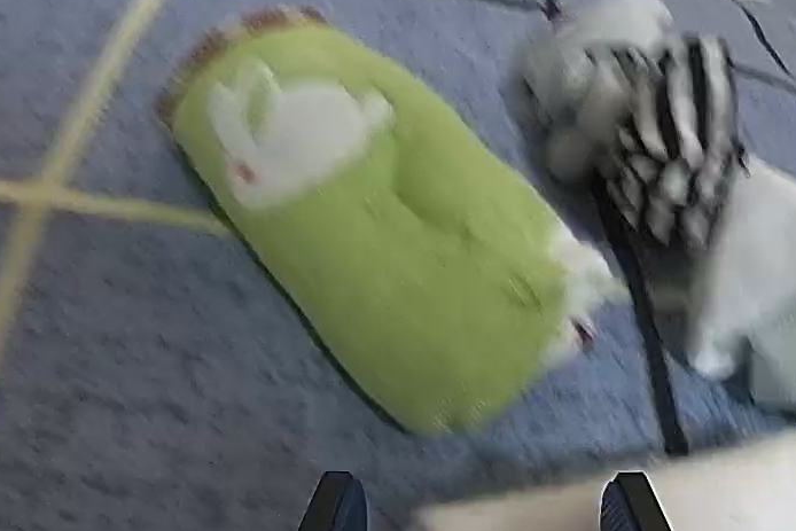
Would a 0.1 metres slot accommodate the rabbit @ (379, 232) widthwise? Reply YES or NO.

YES

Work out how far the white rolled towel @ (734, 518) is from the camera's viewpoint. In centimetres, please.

about 13.1 centimetres

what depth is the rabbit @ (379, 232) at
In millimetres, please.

about 145 millimetres

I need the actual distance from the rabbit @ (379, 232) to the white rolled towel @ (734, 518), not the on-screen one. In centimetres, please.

about 9.4 centimetres

